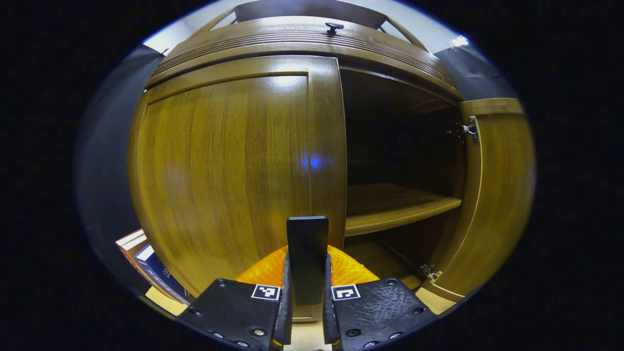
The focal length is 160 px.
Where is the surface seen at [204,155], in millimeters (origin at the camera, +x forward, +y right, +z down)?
(124, -100, -24)

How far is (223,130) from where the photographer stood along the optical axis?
0.403ft

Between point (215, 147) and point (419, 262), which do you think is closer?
point (215, 147)

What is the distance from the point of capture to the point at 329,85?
12.6 cm

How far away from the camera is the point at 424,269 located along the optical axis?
0.24 m

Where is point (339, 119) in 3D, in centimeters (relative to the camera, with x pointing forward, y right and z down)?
(13.2, 2.7, -6.1)

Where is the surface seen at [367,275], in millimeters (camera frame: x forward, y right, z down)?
(76, 37, 71)

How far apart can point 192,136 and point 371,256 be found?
0.57 m

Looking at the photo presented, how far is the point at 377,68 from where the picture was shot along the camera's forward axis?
14.1 centimetres

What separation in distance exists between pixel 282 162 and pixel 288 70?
107 mm

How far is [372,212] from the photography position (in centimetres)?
19.2

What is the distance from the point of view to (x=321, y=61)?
12.1 cm

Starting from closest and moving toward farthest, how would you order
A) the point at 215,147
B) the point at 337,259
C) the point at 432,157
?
the point at 337,259 → the point at 215,147 → the point at 432,157

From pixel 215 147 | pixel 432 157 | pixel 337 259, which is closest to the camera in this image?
pixel 337 259

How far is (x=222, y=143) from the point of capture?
0.409 ft

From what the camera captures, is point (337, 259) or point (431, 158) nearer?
point (337, 259)

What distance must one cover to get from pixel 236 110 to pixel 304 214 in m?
0.13

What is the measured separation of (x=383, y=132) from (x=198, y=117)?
0.53 meters

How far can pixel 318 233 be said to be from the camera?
0.11 metres

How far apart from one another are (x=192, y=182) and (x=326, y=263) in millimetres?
148

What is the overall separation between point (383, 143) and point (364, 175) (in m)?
0.15

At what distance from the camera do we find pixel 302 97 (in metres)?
0.13

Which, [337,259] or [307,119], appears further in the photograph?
[307,119]
